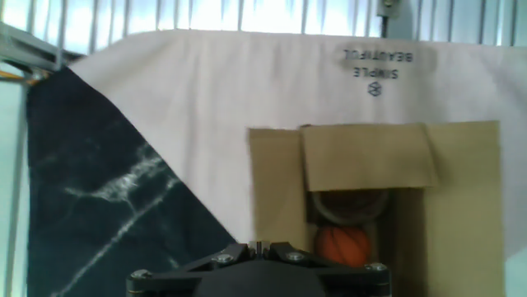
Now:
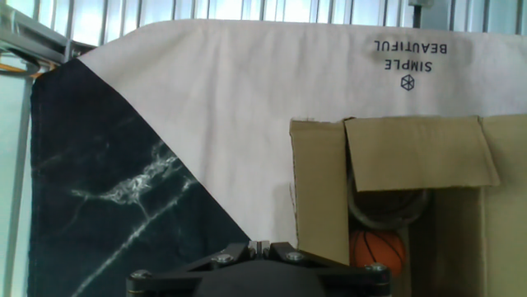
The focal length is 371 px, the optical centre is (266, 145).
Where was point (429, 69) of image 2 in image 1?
[395, 76]
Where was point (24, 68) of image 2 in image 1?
[20, 74]
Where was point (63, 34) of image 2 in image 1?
[55, 43]
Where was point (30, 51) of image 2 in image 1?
[24, 62]
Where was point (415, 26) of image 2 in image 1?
[383, 35]
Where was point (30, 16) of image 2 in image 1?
[24, 28]
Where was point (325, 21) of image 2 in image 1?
[298, 31]
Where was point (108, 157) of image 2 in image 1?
[98, 158]
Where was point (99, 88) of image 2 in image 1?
[89, 95]
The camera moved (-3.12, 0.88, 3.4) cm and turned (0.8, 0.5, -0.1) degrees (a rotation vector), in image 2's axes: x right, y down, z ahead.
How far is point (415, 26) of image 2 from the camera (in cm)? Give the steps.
Match in image 1: (383, 35)
Lens distortion: small
Without the rotation = (383, 35) rotated by (-0.8, -0.5, 0.1) degrees = (379, 41)
Parallax in x = 379 - 415 = -36 px
Pixels from centre = 379 - 266 = 113 px
Depth = (focal length * move right - pixels from centre * move ahead) / parallax = (371 * (-3.12) - 113 * 3.4) / (-36) = (-1157.52 - 384.2) / (-36) = -1541.72 / (-36) = 42.8 cm
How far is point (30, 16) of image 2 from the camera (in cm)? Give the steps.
Match in image 1: (24, 28)
Lens distortion: small
Without the rotation = (24, 28) rotated by (-0.8, -0.5, 0.1) degrees = (21, 33)
Parallax in y = 33 - 16 = 17 px
Pixels from centre = 33 - 145 = -112 px
Depth = (focal length * move down - pixels from centre * move ahead) / parallax = (371 * 0.88 - (-112) * 3.4) / 17 = (326.48 - (-380.8)) / 17 = 707.28 / 17 = 41.6 cm
